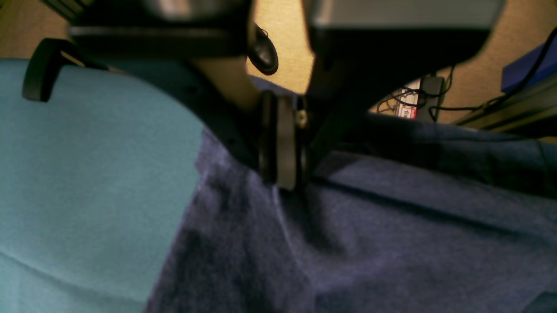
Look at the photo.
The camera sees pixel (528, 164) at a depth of 0.16 metres.
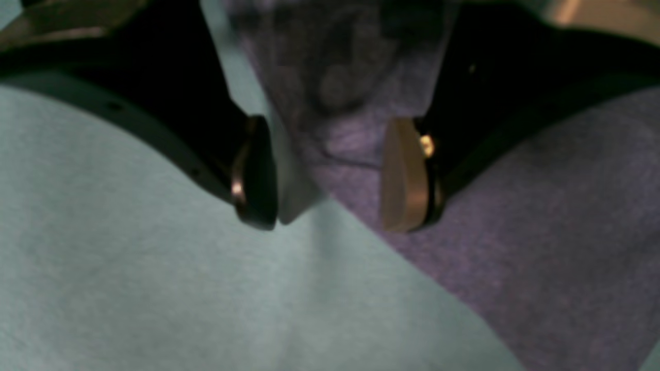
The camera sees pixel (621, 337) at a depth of 0.14 metres.
